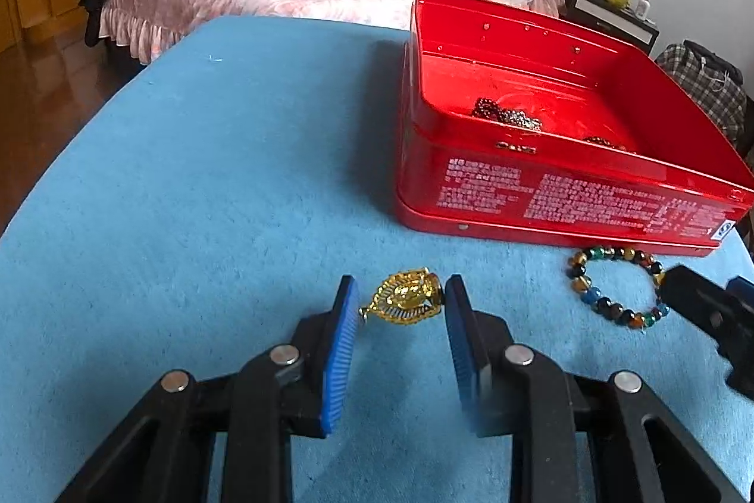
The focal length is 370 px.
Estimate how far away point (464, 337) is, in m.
0.09
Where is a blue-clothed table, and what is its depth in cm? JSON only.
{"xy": [191, 196], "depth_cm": 17.1}
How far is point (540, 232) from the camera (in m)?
0.18
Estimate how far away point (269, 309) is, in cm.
13.7
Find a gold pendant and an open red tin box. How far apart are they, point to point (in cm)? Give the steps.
Gold pendant: pixel (403, 298), depth ≈ 12.0 cm
Open red tin box: pixel (578, 190), depth ≈ 15.5 cm
Difference in the image plane ≈ 9.0 cm
Depth difference = 15.5 - 12.0 = 3.5 cm
Straight-line distance = √(difference in the image plane² + depth difference²) = √(9.0² + 3.5²) = 9.7 cm
